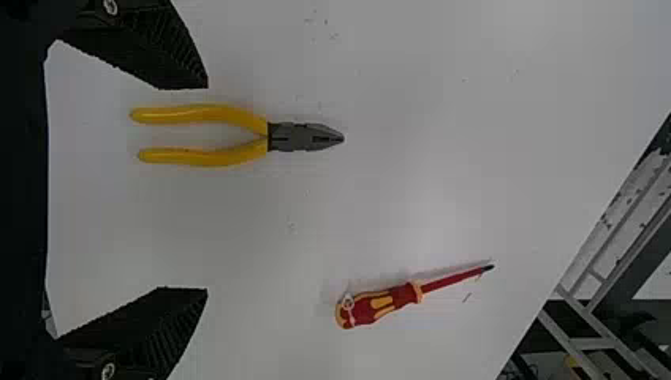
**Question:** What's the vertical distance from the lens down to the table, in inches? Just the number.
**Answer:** 10.7

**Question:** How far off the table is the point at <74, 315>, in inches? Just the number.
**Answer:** 0.0

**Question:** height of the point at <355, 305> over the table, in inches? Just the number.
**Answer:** 0.8

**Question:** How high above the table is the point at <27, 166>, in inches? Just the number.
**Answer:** 7.3

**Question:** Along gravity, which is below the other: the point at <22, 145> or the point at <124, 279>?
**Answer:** point at <124, 279>

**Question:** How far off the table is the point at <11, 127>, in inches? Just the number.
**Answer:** 7.1

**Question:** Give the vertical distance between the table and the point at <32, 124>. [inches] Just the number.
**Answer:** 7.0

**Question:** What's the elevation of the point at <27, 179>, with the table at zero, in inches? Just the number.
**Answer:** 7.3

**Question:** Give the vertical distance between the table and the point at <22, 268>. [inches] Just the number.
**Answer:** 7.7

